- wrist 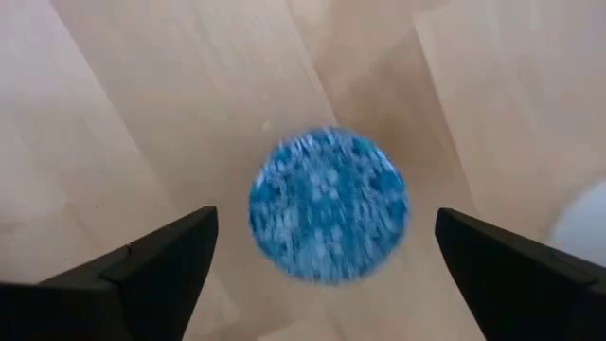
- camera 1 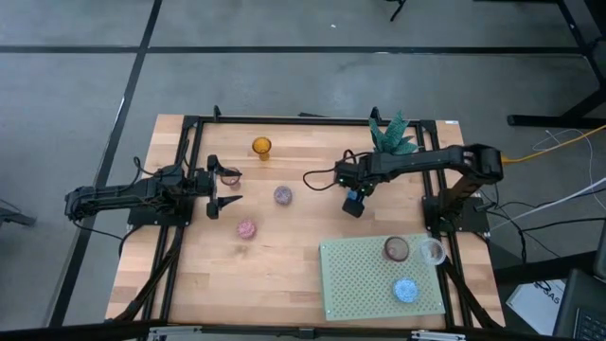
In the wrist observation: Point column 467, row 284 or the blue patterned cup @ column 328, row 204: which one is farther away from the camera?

the blue patterned cup @ column 328, row 204

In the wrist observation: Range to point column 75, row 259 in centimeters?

roughly 16.4 cm

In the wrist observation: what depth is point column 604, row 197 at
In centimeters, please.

roughly 15.3 cm

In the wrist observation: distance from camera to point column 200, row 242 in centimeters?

roughly 9.2 cm

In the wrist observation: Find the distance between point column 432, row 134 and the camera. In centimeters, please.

roughly 14.9 cm

